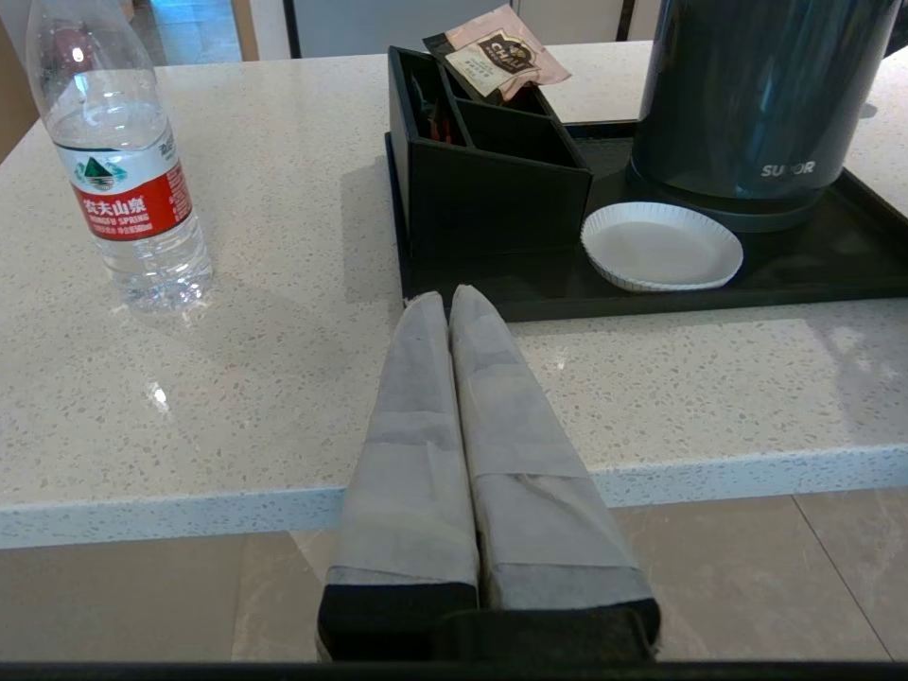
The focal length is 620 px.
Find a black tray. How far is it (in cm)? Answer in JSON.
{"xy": [901, 250], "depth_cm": 42.8}
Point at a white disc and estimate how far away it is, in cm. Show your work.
Pixel: (663, 245)
Edges: (583, 247), (742, 247)
Size in pixels = 742 - 583 = 159 px
True size ≈ 10.2 cm
Distance from the camera = focal length × true size / size in pixels = 620 × 10.2 / 159 = 39.8 cm
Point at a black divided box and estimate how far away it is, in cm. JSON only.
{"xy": [490, 160], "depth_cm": 38.1}
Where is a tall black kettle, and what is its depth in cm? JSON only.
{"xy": [740, 96], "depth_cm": 39.5}
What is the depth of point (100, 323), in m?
0.404
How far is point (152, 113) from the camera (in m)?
0.330
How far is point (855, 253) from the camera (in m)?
0.429
